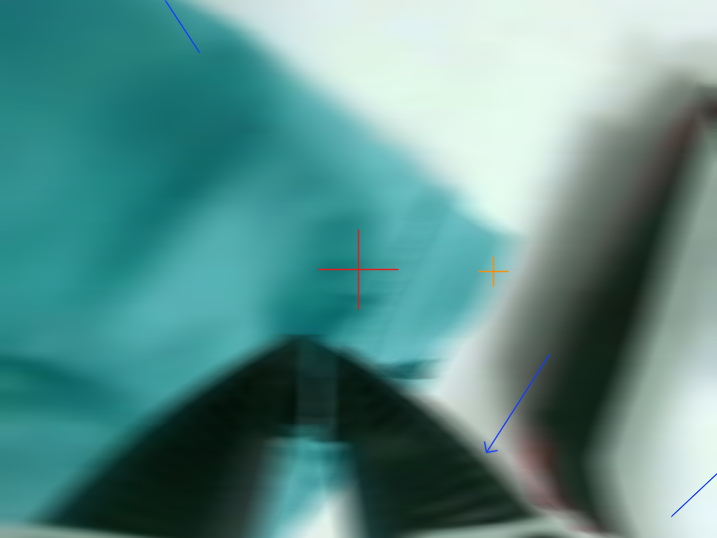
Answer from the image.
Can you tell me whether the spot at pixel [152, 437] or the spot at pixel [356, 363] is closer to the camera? the spot at pixel [152, 437]
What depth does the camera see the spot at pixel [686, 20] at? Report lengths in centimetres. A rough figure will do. 22 cm
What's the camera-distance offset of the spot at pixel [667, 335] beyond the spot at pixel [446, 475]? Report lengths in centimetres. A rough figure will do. 8 cm
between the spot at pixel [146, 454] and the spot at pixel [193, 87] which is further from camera the spot at pixel [193, 87]
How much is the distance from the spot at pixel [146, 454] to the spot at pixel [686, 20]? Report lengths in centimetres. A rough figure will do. 22 cm
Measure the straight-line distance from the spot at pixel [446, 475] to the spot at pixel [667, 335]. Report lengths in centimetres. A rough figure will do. 11 cm
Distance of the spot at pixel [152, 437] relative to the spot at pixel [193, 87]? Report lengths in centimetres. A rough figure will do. 11 cm
